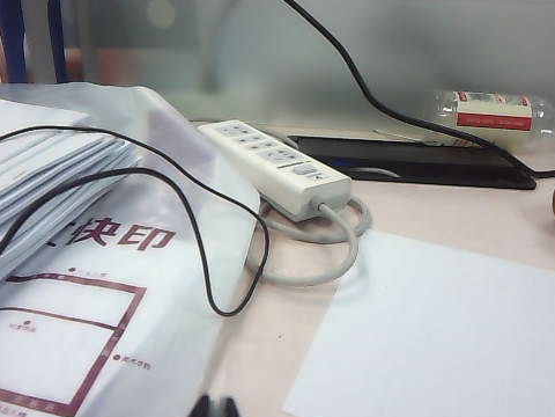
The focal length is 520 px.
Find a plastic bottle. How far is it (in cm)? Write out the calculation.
Location: (513, 121)
Opposite edges: (514, 150), (518, 95)
Span in the image = sqrt((518 - 514)^2 + (150 - 95)^2) = 55 px
Physical span: about 6.2 cm
Depth = focal length * physical span / span in the image = 520 * 6.2 / 55 = 58.6 cm
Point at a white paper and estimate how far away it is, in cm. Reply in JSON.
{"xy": [459, 360], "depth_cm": 32.7}
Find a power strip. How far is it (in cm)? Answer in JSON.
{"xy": [295, 182], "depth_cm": 44.3}
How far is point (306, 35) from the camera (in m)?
0.632
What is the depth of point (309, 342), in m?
0.336
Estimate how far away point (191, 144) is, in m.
0.461
